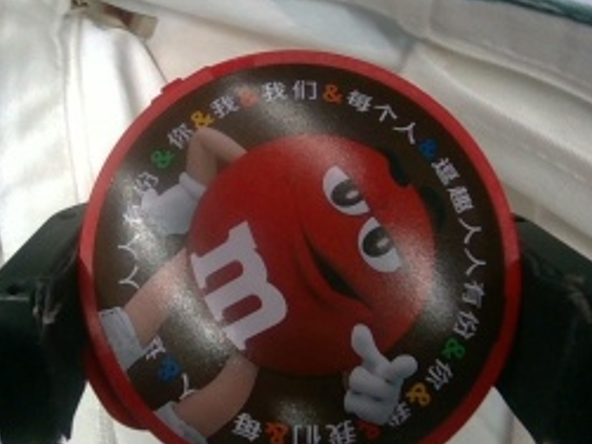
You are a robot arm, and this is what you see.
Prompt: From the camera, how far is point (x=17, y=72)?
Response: 163mm

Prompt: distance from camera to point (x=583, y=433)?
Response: 77mm

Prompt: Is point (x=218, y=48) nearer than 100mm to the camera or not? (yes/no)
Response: No

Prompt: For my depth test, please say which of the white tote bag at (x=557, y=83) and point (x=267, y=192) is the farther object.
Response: The white tote bag at (x=557, y=83)

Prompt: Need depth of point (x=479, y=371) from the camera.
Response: 82mm

